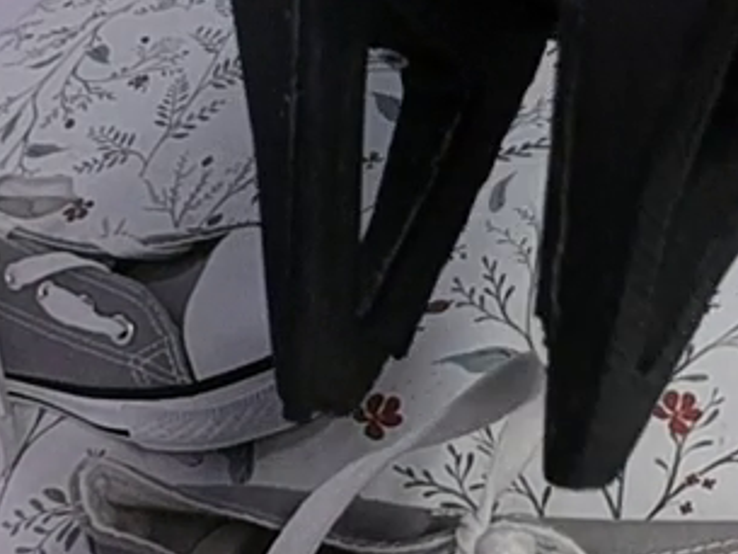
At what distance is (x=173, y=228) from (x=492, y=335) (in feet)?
0.513

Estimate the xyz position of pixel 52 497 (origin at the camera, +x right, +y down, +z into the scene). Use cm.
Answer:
(-11.4, 8.0, 27.6)

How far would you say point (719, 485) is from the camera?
0.728ft

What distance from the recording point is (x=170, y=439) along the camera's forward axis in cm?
26.1

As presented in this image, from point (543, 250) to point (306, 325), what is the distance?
0.035 metres

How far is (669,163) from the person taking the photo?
7.4 cm

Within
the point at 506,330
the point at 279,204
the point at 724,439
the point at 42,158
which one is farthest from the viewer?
the point at 42,158

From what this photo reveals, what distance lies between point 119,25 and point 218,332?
1.141ft

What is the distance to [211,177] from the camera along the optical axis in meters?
0.378

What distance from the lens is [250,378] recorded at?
0.246m

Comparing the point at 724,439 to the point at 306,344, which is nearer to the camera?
the point at 306,344

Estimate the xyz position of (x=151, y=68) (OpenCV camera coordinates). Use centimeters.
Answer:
(-13.1, -11.9, 46.7)

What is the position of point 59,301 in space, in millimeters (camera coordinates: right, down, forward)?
(-103, 10, 261)

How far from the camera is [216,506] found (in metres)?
0.187

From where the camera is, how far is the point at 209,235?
281 millimetres

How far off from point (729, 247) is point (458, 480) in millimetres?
162

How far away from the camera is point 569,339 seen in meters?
0.080

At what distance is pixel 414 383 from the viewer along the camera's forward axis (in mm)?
275

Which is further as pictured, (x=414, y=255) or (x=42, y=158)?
(x=42, y=158)

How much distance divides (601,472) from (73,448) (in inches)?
9.71

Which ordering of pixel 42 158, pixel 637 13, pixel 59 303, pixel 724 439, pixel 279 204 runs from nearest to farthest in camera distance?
pixel 637 13 < pixel 279 204 < pixel 724 439 < pixel 59 303 < pixel 42 158

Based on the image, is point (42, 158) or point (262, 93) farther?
point (42, 158)

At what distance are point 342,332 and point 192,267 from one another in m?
0.168
